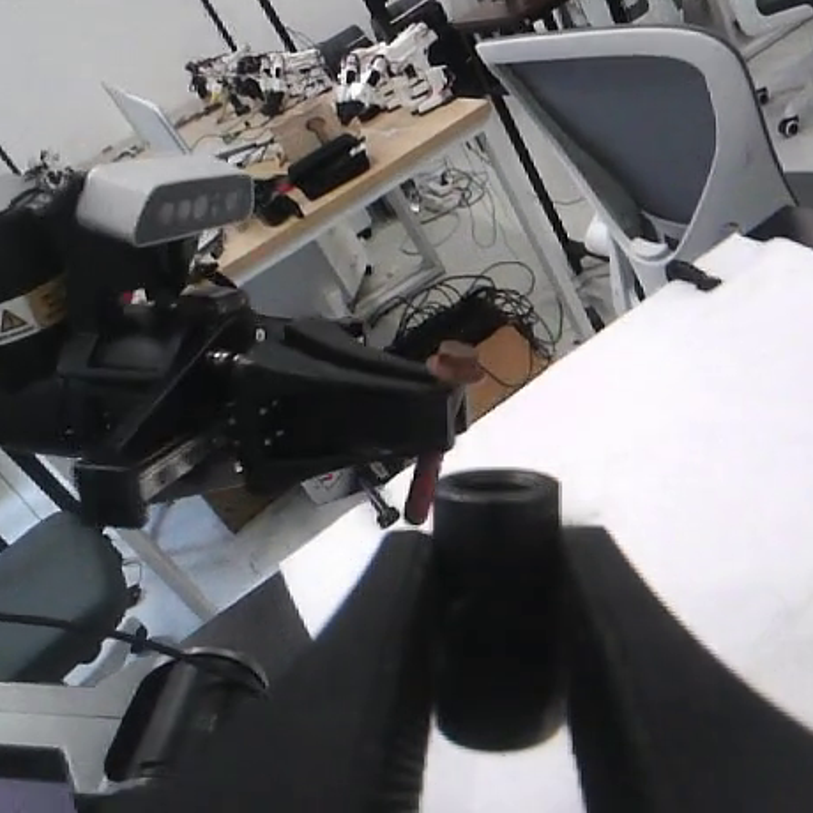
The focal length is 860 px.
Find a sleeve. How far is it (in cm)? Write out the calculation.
Pixel: (497, 644)
Opposite edges: (499, 469), (499, 752)
Size in pixels = 752 − 469 = 283 px
Real size ≈ 3.5 cm
Distance = focal length × real size ÷ size in pixels = 860 × 3.5 ÷ 283 = 10.6 cm
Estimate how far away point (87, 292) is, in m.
0.305
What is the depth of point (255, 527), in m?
2.420
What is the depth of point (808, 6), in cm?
262.4
